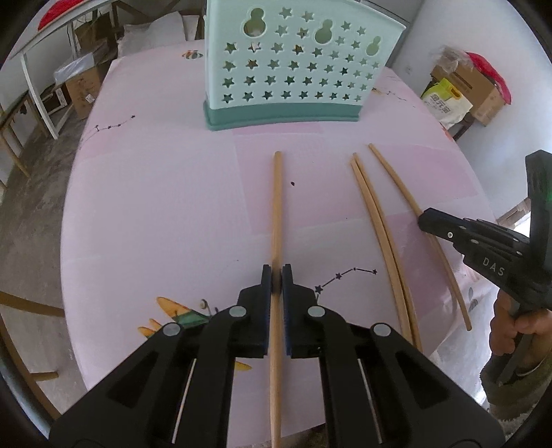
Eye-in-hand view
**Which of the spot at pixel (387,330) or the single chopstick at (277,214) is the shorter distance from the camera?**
The spot at pixel (387,330) is closest.

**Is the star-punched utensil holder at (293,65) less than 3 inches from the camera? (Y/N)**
N.

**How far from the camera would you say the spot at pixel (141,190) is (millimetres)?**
138 millimetres.

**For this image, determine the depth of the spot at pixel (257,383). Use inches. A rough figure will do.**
Looks like 4 inches.

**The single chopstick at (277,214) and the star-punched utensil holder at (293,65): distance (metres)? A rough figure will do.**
Roughly 0.13 metres.

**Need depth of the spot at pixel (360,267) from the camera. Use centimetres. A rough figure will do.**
Around 14 centimetres.

